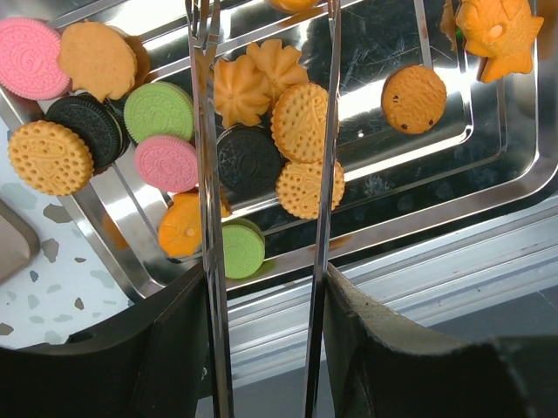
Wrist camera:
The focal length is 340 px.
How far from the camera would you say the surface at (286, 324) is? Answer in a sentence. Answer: The camera is separated from the surface at (286, 324) by 0.302 metres.
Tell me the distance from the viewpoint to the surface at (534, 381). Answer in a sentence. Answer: The surface at (534, 381) lies at roughly 0.031 metres from the camera.
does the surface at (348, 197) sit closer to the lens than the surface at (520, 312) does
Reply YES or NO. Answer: YES.
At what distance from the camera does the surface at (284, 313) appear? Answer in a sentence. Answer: Looking through the camera, the surface at (284, 313) is about 0.297 metres away.
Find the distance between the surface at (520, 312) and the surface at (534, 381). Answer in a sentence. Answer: Measured in 3D, the distance from the surface at (520, 312) to the surface at (534, 381) is 0.339 metres.
